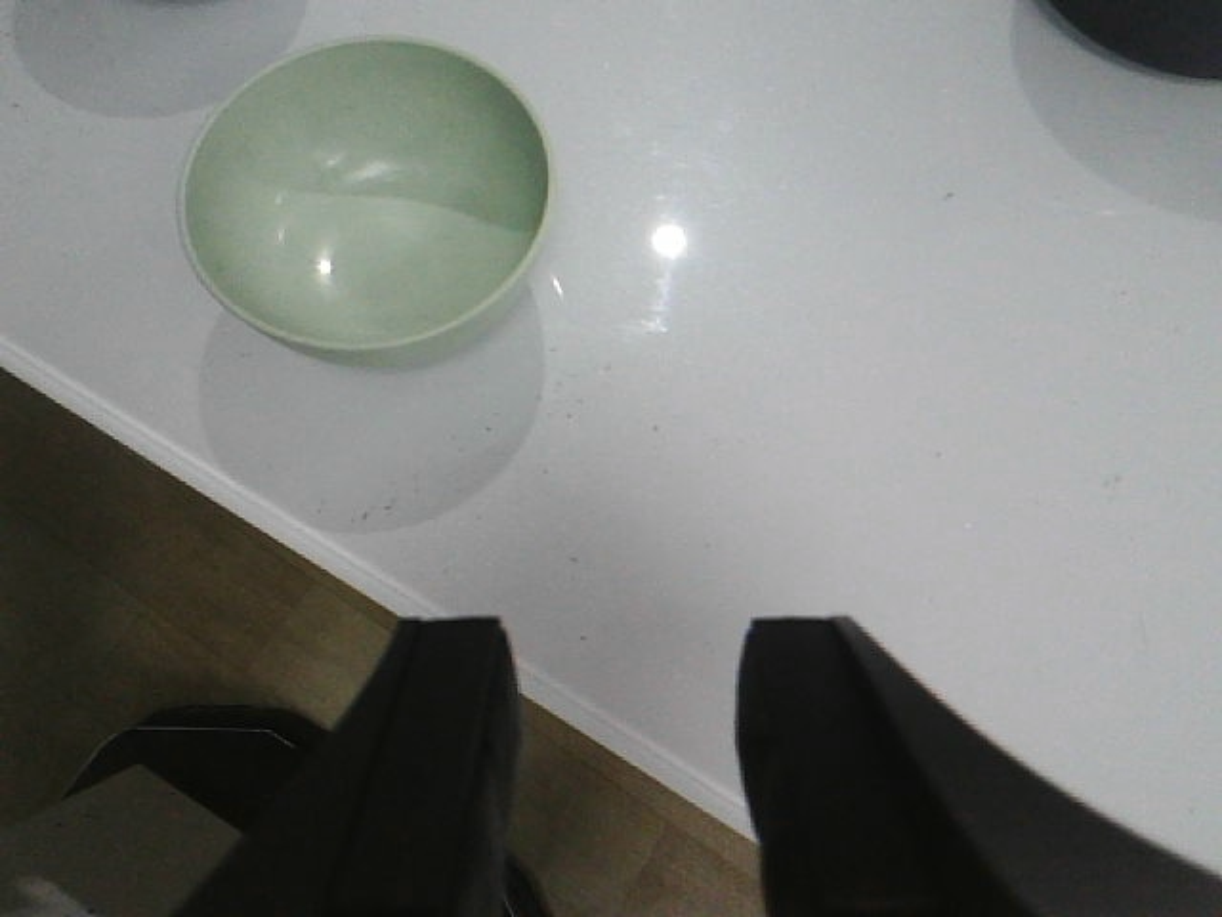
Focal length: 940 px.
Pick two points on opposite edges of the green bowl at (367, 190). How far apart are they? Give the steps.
Real size ≈ 12.6 cm
Opposite edges: (191, 157), (537, 234)
Apparent size = √((537 - 191)² + (234 - 157)²) = 354 px
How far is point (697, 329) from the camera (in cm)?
38.5
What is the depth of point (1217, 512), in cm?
36.0
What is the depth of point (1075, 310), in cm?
39.1
